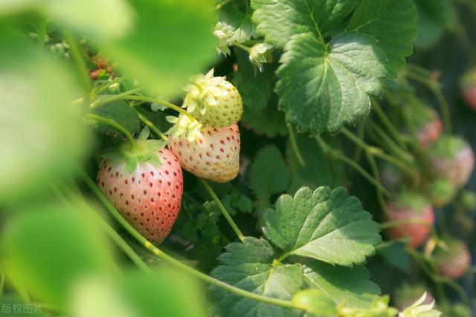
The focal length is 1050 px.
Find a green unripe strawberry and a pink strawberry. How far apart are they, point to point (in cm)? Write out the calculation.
Green unripe strawberry: at (213, 101), depth ≈ 42.7 cm
Pink strawberry: at (144, 188), depth ≈ 43.1 cm
Offset in the image plane ≈ 4.6 cm
Depth offset = 43.1 - 42.7 = 0.4 cm
Straight-line distance = sqrt(offset in the image plane^2 + depth offset^2) = sqrt(4.6^2 + 0.4^2) = 4.6 cm
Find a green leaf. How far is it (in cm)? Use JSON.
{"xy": [323, 226], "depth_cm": 44.2}
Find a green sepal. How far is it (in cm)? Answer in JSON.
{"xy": [136, 153], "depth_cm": 43.3}
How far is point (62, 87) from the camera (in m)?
0.25
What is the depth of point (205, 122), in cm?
43.5
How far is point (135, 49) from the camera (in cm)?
25.5
